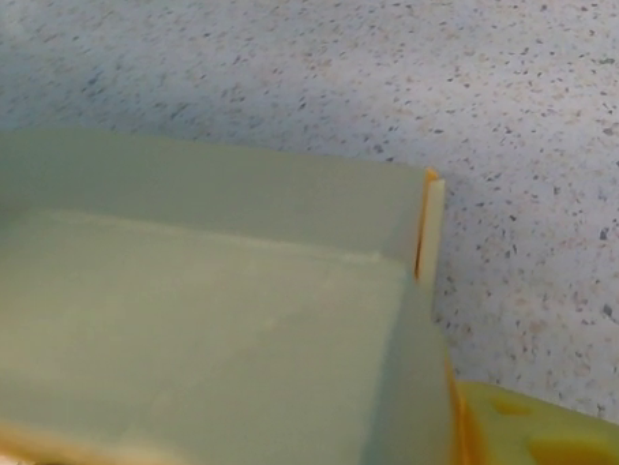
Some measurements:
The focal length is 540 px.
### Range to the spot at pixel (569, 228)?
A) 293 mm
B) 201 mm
B) 201 mm

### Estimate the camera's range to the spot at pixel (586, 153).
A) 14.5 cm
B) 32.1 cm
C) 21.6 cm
C) 21.6 cm

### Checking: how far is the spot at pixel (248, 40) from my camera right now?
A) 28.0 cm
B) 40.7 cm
A) 28.0 cm

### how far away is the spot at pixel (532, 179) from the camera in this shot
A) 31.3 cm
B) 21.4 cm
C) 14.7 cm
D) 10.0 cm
B) 21.4 cm

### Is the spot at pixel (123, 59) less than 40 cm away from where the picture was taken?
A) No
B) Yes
B) Yes

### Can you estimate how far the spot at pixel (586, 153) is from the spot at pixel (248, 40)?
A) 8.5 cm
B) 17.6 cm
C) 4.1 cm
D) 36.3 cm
B) 17.6 cm

